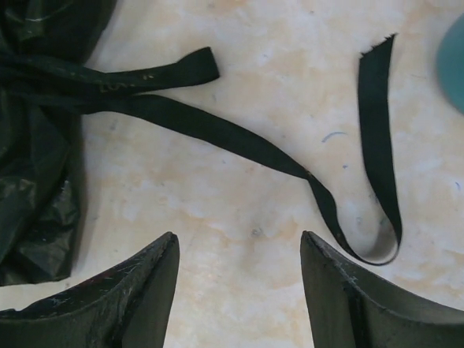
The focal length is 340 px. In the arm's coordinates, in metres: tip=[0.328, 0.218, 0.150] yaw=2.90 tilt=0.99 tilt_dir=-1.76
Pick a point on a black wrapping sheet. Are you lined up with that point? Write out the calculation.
Black wrapping sheet: at (8, 87)
Spot straight below the gripper: (254, 236)
Offset right in the image ≈ -0.187 m
Offset up in the image ≈ 0.111 m
Image right, in the arm's axes = (cos(yaw), sin(yaw)) = (cos(2.90), sin(2.90)) = (-0.971, 0.239)
Image up, in the arm's axes = (-sin(yaw), cos(yaw)) = (-0.239, -0.971)
Move = offset right × image right + offset up × image up = -0.187 × (-0.971, 0.239) + 0.111 × (-0.239, -0.971) = (0.155, -0.152) m
New position = tip + move = (0.328, 0.218) + (0.155, -0.152) = (0.483, 0.066) m
Length of the move = √(0.155² + (-0.152)²) = 0.217 m
Lined up (within 0.02 m)? 0.217 ≥ 0.02, so no
